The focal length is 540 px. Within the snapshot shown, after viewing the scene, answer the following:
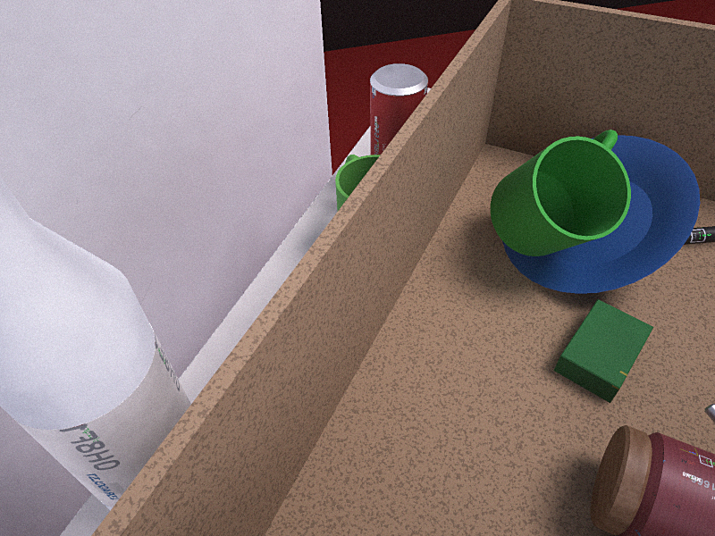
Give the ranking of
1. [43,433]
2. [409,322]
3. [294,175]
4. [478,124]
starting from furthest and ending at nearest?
[294,175], [478,124], [409,322], [43,433]

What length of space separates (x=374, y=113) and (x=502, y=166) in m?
0.18

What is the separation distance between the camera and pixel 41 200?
0.42 m

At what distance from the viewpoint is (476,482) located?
0.38 metres

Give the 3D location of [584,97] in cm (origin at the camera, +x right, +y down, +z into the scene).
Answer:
(23.2, -17.4, 55.5)

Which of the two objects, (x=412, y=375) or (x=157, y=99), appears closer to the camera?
(x=412, y=375)

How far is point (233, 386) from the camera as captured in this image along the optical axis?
0.25 metres

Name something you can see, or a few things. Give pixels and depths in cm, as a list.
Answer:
- box (603, 350): 42.1 cm
- jar (653, 487): 30.9 cm
- mug (567, 195): 51.5 cm

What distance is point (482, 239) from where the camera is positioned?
0.54 m

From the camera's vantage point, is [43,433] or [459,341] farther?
[459,341]

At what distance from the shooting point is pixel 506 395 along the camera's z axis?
42.3 cm

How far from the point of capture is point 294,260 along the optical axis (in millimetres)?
528

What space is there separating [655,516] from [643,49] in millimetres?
404

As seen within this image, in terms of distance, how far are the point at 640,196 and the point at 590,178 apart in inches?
2.25

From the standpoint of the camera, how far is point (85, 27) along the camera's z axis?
41.3 centimetres

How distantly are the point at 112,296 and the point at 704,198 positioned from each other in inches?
22.90

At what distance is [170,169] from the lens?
0.55 m

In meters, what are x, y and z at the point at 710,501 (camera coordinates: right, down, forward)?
(0.194, 0.129, 0.299)
